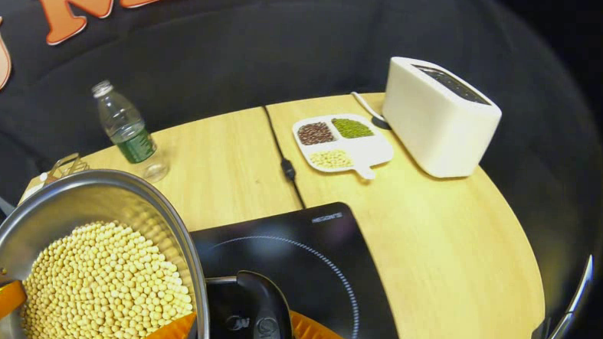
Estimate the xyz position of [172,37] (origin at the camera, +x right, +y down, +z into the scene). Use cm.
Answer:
(-24.8, -36.3, 44.6)

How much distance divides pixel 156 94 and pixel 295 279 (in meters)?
0.573

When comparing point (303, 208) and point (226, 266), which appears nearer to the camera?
point (226, 266)

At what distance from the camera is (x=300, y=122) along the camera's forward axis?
48.4 cm

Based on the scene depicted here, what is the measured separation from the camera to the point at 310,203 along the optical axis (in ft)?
1.120

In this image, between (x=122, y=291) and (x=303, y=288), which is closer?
(x=122, y=291)

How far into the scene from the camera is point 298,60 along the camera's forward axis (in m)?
0.582

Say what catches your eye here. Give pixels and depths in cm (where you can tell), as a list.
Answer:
- induction cooktop (309, 246): 26.0 cm
- beans (103, 292): 12.6 cm
- black cord (285, 163)
- pot (72, 200): 15.3 cm
- white boxy appliance (440, 116)

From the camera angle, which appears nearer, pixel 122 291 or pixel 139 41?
pixel 122 291

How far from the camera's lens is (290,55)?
0.567m

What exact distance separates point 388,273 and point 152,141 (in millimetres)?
423

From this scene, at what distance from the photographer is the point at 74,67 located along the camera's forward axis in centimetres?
38.6

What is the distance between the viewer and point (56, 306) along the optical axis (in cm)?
10.5

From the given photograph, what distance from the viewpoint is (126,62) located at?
0.444 metres

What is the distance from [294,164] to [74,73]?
1.938 ft

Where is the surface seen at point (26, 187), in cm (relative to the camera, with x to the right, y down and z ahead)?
(-106.0, -1.2, 55.0)

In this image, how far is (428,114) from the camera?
331 millimetres

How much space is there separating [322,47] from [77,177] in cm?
60.0
